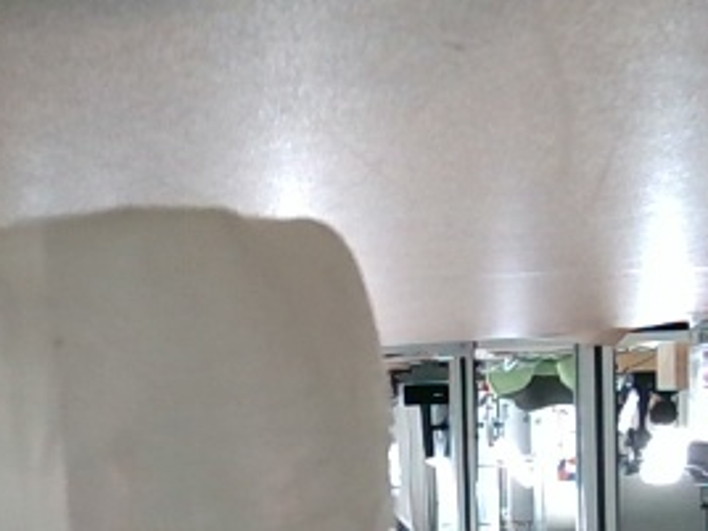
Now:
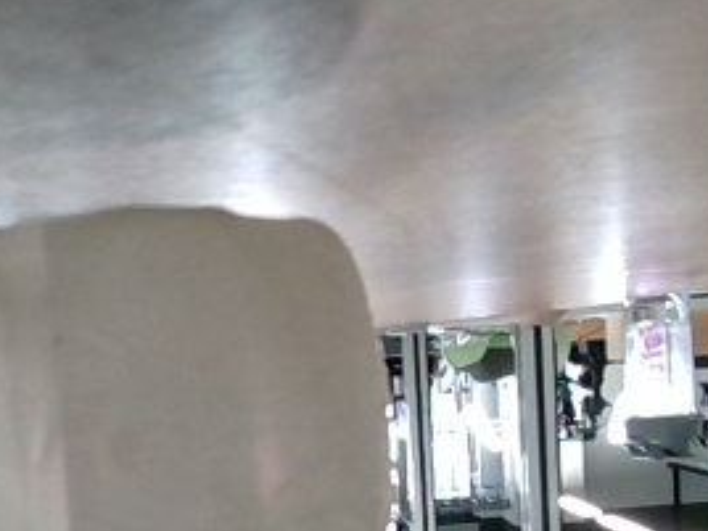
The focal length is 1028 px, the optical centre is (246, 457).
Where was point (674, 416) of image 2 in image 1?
out of view
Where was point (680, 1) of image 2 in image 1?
out of view
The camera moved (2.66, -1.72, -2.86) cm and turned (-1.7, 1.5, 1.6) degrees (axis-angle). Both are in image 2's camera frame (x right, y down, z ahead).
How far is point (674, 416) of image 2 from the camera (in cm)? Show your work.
Same point in image 1: out of view, so can't triangulate
Depth ≈ 121.1 cm
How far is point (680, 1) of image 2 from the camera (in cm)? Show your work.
Same point in image 1: out of view, so can't triangulate
Depth ≈ 9.8 cm
